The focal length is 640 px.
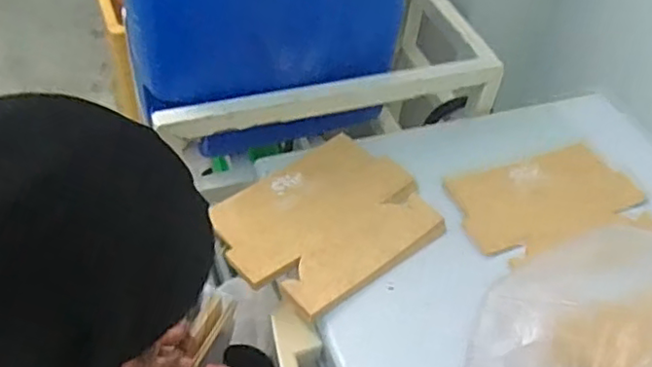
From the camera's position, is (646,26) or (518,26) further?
(518,26)

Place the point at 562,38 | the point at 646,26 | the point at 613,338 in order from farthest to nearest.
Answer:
the point at 562,38 > the point at 646,26 > the point at 613,338

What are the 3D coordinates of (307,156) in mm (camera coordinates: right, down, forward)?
(-23, -32, 793)

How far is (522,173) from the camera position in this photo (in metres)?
0.793

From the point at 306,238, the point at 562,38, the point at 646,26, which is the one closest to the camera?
the point at 306,238

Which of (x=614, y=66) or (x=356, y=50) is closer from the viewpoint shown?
(x=356, y=50)

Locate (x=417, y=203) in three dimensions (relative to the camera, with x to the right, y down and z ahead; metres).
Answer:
(0.106, 0.025, 0.726)

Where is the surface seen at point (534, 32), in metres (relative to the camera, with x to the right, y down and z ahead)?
(0.335, -0.238, 1.038)

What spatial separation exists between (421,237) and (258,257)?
0.179m

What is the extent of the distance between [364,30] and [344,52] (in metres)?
0.034

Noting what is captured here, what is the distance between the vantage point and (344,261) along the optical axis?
2.194ft

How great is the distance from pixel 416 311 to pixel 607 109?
1.537 feet

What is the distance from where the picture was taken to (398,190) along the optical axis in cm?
74.6

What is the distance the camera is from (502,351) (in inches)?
18.75

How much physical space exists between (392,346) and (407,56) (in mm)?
557

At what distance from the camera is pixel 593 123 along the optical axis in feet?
2.937

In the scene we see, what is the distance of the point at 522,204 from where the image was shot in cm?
71.8

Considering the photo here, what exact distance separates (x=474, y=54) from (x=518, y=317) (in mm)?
451

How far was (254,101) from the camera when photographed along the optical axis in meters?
0.736

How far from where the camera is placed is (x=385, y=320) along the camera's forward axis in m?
0.638

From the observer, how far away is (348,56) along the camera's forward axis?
768mm

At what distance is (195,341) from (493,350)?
36.0cm

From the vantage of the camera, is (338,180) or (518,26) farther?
(518,26)
